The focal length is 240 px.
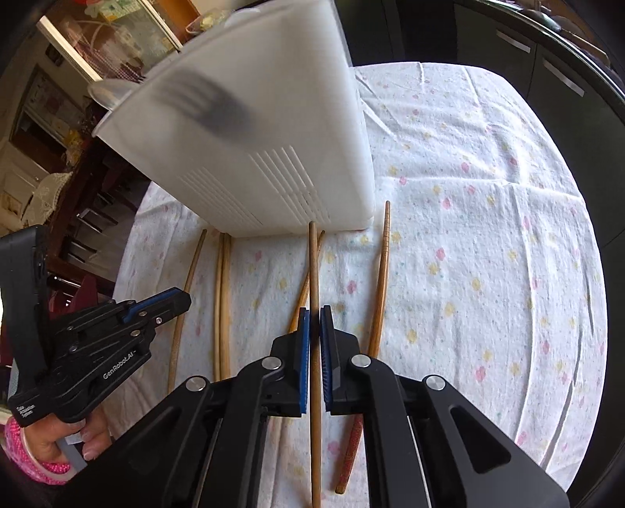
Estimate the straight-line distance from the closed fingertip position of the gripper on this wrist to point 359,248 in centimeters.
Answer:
7.4

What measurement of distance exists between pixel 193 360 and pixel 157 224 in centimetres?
19.9

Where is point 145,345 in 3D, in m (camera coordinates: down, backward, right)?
(0.053, -0.115, -0.101)

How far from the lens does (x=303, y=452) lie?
133mm

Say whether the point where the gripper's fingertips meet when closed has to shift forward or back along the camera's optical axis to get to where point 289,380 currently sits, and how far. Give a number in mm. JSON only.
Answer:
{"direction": "back", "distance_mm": 52}

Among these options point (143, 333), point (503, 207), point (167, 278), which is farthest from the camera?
point (167, 278)

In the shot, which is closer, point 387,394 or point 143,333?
point 387,394

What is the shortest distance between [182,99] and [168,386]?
0.244 metres

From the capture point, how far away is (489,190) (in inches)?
6.11

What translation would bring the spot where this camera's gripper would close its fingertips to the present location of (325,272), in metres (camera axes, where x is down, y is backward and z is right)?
(-0.026, -0.050, 0.010)

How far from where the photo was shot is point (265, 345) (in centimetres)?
17.4

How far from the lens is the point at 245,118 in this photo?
0.087m

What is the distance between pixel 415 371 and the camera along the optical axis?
0.134m

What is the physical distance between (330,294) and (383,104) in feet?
0.735

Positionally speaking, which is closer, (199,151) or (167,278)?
(199,151)

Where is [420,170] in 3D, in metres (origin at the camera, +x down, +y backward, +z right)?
(-0.076, -0.183, 0.095)

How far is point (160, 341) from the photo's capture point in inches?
8.24

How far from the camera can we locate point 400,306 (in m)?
0.153

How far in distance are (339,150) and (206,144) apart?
66mm

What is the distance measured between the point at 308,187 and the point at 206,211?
0.087 metres

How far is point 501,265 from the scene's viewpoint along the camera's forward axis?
0.445ft

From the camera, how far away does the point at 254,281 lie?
7.74 inches

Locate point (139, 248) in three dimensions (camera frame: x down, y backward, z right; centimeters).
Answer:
(-1.4, -28.2, -24.6)

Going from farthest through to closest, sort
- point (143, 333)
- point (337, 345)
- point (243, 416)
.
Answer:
point (143, 333)
point (337, 345)
point (243, 416)

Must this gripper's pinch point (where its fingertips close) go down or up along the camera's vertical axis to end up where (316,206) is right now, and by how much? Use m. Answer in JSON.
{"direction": "up", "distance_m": 0.070}

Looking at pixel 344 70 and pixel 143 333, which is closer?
pixel 344 70

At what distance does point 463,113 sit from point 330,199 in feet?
0.663
